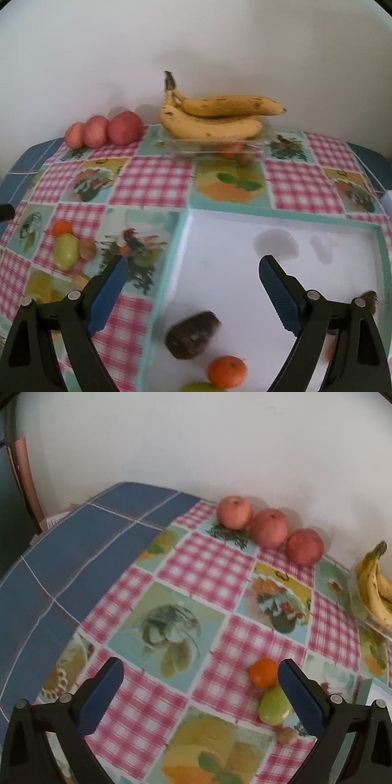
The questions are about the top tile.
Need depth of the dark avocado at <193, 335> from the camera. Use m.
About 0.13 metres from the camera.
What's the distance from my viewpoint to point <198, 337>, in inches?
Approximately 5 inches.
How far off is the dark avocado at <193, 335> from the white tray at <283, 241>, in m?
Close to 0.15 metres.
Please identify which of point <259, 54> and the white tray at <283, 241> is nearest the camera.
The white tray at <283, 241>, it seems.
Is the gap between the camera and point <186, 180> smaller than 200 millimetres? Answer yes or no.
No.
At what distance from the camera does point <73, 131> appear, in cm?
Maybe 38 centimetres.
